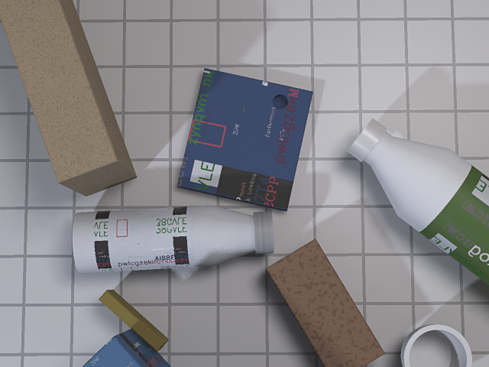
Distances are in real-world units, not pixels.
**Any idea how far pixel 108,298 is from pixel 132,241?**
4.5 centimeters

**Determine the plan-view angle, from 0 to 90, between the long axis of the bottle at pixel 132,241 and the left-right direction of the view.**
3°

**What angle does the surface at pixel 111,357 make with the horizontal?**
0°

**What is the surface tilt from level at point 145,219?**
36°

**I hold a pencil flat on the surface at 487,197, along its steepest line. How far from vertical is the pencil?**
65°

